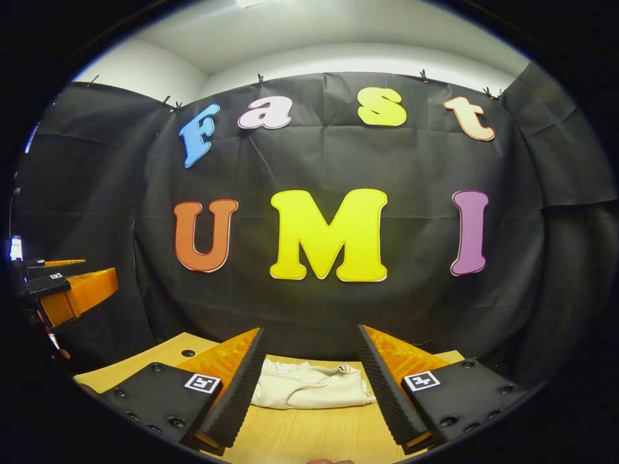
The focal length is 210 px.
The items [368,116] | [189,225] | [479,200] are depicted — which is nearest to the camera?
[479,200]

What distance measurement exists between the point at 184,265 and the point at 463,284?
1.012 m

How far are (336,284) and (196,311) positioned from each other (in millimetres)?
574

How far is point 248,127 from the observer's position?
0.682 meters

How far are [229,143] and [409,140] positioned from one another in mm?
649

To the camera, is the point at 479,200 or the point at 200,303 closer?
the point at 479,200

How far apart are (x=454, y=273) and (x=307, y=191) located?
55.6 centimetres

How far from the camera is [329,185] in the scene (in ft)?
2.047

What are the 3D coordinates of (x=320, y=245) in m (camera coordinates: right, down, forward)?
(0.031, 0.044, 0.611)

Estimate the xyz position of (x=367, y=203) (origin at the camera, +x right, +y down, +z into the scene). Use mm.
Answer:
(170, -97, 592)

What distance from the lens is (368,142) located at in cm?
61.0

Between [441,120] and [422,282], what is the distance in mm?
674

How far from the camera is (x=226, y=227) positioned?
0.677 metres

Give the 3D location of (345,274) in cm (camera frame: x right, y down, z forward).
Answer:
(10.5, 14.2, 59.1)

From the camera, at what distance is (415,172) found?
1.882ft

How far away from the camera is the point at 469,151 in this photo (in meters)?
0.526

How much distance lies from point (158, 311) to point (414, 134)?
137.5 cm

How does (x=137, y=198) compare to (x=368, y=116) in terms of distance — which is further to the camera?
(x=137, y=198)

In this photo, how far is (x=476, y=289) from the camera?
50.6cm

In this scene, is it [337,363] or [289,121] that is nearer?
[337,363]

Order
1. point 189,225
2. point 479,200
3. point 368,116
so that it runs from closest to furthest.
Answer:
1. point 479,200
2. point 368,116
3. point 189,225

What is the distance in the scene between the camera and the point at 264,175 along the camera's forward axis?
26.19 inches

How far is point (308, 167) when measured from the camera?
64.1cm
